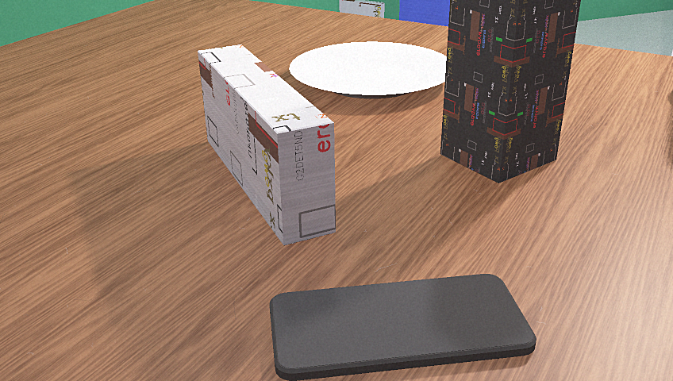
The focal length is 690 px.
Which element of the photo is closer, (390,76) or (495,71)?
(495,71)

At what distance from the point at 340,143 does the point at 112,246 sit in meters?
0.226

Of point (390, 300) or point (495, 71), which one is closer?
point (390, 300)

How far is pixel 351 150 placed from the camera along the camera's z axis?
602mm

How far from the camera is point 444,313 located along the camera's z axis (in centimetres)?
39.1

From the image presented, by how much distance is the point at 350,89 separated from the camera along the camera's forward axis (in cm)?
72.3

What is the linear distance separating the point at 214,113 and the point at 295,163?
0.511 feet

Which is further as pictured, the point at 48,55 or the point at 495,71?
the point at 48,55

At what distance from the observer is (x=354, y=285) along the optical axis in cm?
42.9

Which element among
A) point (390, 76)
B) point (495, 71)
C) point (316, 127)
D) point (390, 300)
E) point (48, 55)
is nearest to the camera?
point (390, 300)

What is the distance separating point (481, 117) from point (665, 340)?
0.220 meters

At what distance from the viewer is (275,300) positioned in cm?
40.4

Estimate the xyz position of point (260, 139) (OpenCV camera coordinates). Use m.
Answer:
(-0.051, -0.034, 0.465)

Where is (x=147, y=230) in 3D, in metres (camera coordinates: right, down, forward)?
(-0.133, 0.028, 0.489)

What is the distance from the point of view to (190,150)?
606 mm

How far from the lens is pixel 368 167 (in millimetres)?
573

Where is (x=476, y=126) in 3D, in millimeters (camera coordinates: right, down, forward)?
(110, -50, 545)

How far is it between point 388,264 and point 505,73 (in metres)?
0.170

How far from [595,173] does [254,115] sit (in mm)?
281

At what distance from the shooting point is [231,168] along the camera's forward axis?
56.0cm

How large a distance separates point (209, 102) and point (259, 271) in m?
0.195

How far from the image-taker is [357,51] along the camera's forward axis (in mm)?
810

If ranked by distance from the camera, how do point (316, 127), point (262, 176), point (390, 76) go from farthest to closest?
point (390, 76), point (262, 176), point (316, 127)
